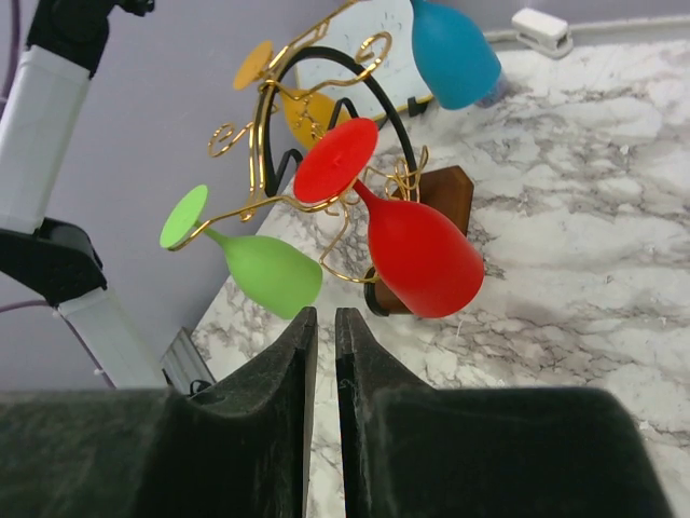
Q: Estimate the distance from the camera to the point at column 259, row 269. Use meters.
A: 0.458 m.
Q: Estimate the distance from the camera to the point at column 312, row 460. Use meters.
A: 0.536 m.
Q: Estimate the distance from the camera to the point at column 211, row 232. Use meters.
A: 0.438 m.
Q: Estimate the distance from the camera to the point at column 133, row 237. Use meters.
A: 0.799 m.
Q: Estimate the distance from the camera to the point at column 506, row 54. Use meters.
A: 0.636 m.
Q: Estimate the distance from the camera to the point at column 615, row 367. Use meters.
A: 0.369 m.
